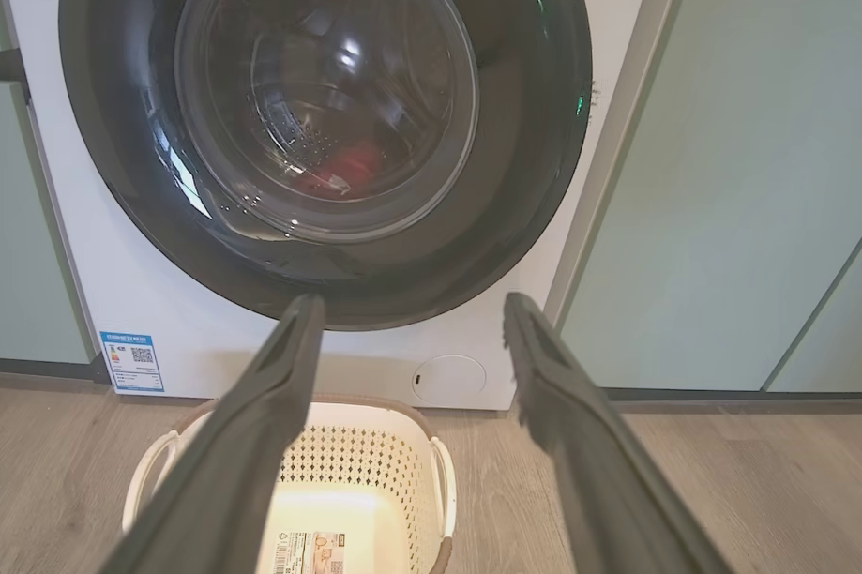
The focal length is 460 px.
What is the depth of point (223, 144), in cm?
51.2
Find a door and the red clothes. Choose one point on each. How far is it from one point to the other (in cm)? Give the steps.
Door: at (523, 115), depth: about 46.1 cm
Red clothes: at (340, 168), depth: about 53.1 cm
Gap in the image plane: about 20.0 cm
Depth gap = 53.1 - 46.1 = 7.0 cm
Distance = sqrt(gap in the image plane^2 + depth gap^2) = sqrt(20.0^2 + 7.0^2) = 21.2 cm
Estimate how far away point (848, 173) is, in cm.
58.5
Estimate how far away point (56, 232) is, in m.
0.537
